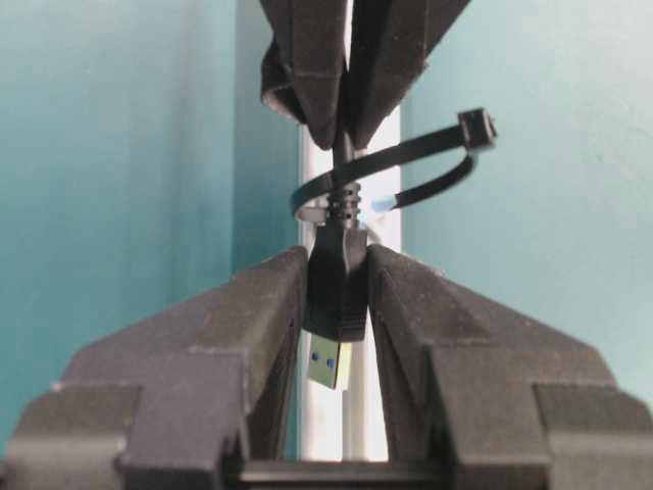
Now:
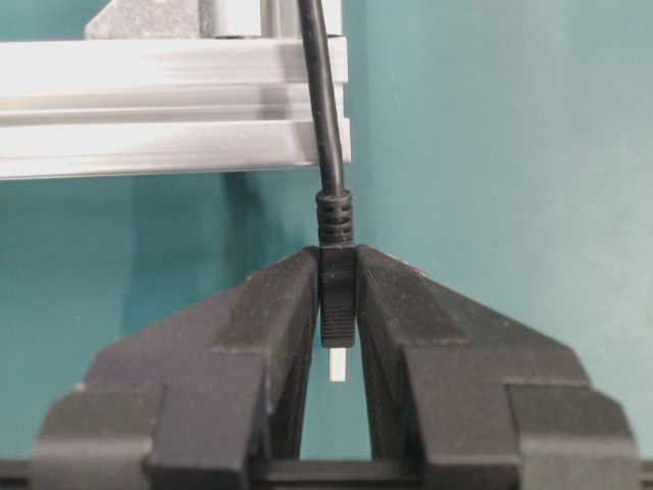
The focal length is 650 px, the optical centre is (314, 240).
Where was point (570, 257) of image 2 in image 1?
out of view
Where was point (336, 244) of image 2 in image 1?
moved
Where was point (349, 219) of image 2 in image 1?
moved
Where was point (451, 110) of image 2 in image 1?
out of view
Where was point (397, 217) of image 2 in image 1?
out of view
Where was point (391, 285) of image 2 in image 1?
on the gripper
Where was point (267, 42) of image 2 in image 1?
out of view
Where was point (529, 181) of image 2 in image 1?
out of view
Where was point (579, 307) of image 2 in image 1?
out of view
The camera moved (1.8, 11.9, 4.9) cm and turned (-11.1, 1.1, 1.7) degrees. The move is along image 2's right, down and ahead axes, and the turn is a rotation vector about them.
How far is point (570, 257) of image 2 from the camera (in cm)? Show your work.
In image 1: out of view, so can't triangulate
Depth by eye ≈ 18.9 cm
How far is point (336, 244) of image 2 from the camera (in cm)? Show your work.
In image 1: it moved, so can't triangulate
Depth by eye ≈ 15.6 cm
